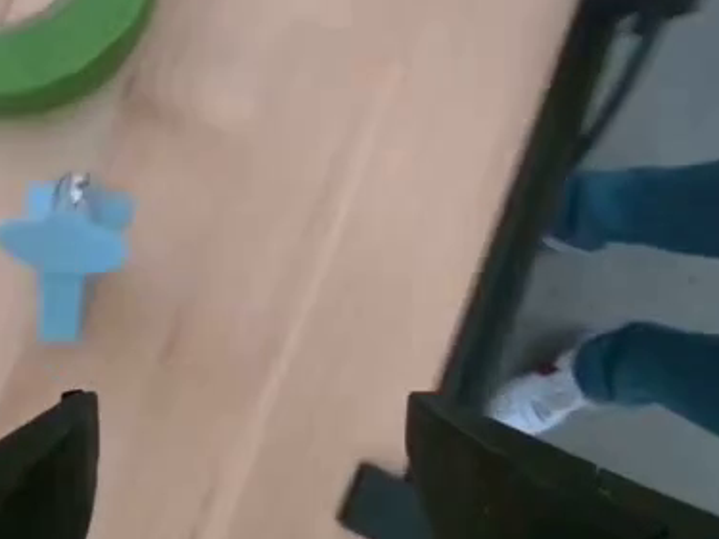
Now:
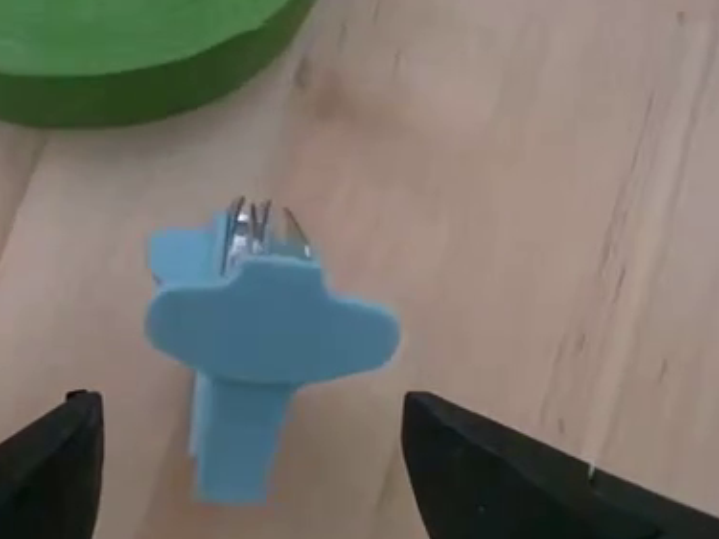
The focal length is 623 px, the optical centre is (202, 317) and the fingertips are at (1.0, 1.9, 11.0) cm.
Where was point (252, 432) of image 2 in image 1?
[66, 305]
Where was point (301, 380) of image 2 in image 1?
[83, 277]
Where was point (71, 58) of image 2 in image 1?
out of view
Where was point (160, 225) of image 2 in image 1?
[35, 181]
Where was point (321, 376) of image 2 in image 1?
[93, 270]
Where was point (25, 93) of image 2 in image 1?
out of view
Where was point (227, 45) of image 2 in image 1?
[58, 81]
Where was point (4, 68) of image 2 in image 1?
out of view
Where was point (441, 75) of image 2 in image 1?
[221, 90]
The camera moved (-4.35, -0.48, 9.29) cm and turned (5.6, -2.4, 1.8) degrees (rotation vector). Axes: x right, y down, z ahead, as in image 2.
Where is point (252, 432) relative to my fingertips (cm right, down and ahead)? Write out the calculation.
Match in image 1: (66, 305)
Lens distortion: small
Without the rotation = (66, 305) rotated by (-5.6, 2.4, -1.8) degrees = (93, 370)
Shift in x = 93 - 252 = -159 px
Pixels from centre = 93 - 202 = -109 px
Depth = (focal length * move right - pixels from centre * move ahead) / shift = (623 * (-4.35) - (-109) * 9.29) / (-159) = (-2710.05 - (-1012.61)) / (-159) = -1697.44 / (-159) = 10.7 cm
Right of the camera = (x - centre x) * depth / focal length = (252 - 202) * 10.7 / 623 = 0.9 cm
Down from the camera = (y - centre y) * depth / focal length = (432 - 317) * 10.7 / 623 = 2.0 cm
Offset = (right, down, depth) - fingertips = (0.9, 2.0, 10.7) - (1.0, 1.9, 11.0) = (-0.1, 0.1, -0.3) cm
If I closed now, would that point be between the fingertips? yes
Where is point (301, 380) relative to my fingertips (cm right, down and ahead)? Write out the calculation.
Match in image 1: (83, 277)
Lens distortion: small
Without the rotation = (83, 277) rotated by (-5.6, 2.4, -1.8) degrees = (110, 341)
Shift in x = 110 - 301 = -191 px
Pixels from centre = 110 - 202 = -92 px
Depth = (focal length * move right - pixels from centre * move ahead) / shift = (623 * (-4.35) - (-92) * 9.29) / (-191) = (-2710.05 - (-854.68)) / (-191) = -1855.37 / (-191) = 9.7 cm
Right of the camera = (x - centre x) * depth / focal length = (301 - 202) * 9.7 / 623 = 1.5 cm
Down from the camera = (y - centre y) * depth / focal length = (380 - 317) * 9.7 / 623 = 1.0 cm
Offset = (right, down, depth) - fingertips = (1.5, 1.0, 9.7) - (1.0, 1.9, 11.0) = (0.5, -0.9, -1.3) cm
If I closed now, would that point be between the fingertips? maybe
